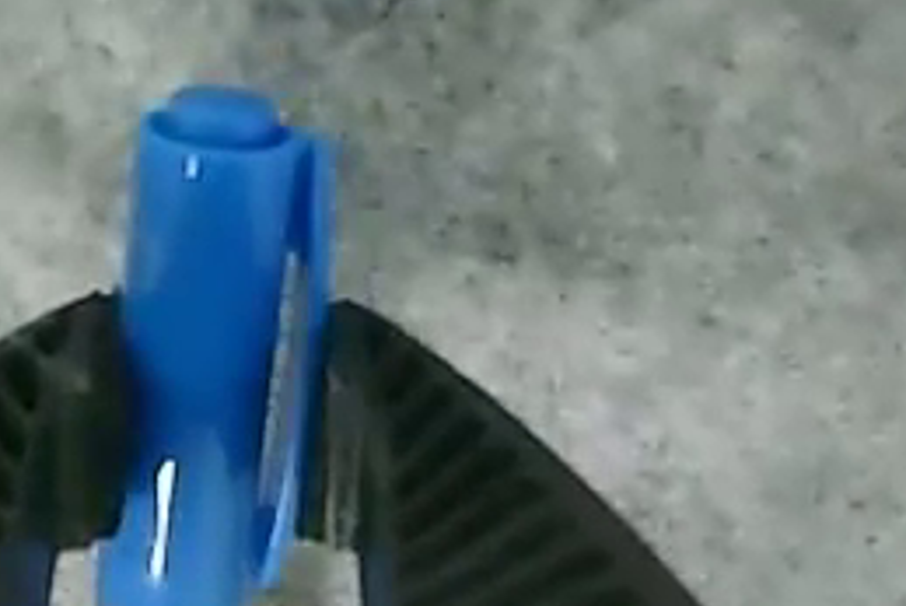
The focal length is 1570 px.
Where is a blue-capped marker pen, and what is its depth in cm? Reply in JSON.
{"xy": [229, 187], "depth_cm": 11.4}
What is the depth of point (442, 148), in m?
0.133
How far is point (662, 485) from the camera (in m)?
0.141
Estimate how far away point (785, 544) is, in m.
0.143
